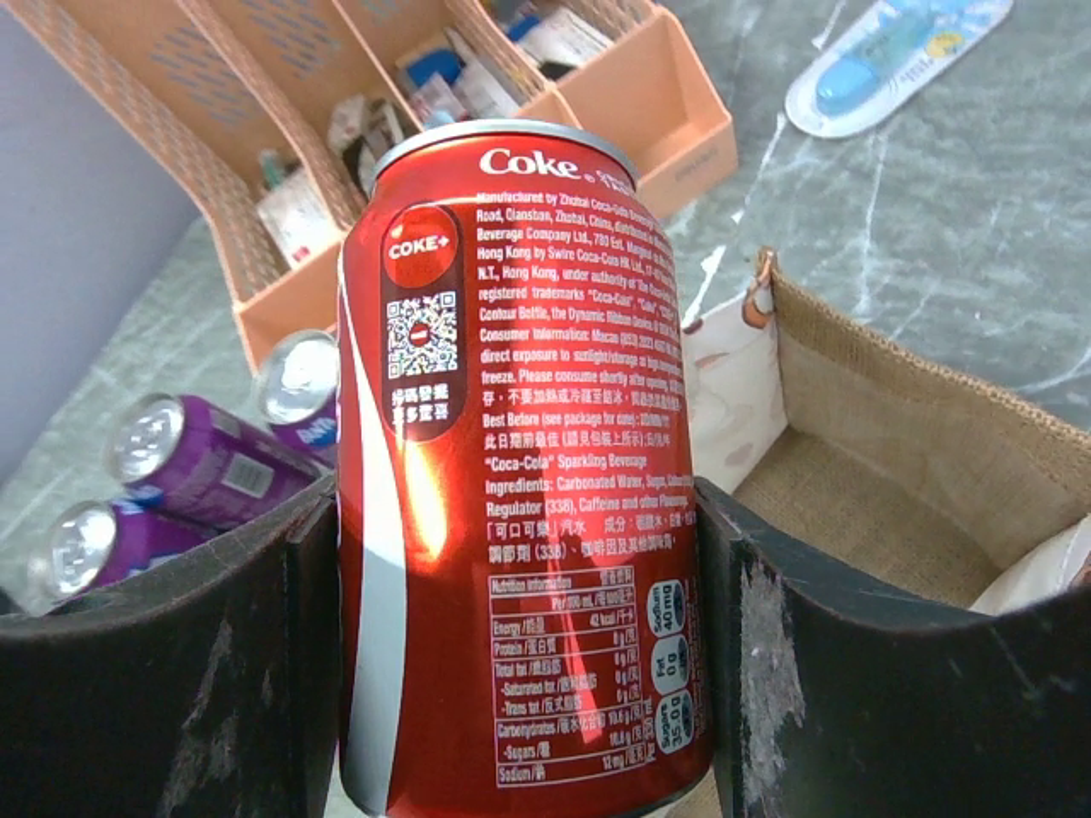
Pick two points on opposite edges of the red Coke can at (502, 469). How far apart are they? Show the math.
True size ≈ 5.8 cm
Edges: (338, 471), (690, 467)
Size in pixels = sqrt((690 - 338)^2 + (471 - 467)^2) = 352 px
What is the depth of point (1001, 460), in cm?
21.8
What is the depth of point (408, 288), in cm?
10.1
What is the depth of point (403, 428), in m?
0.098
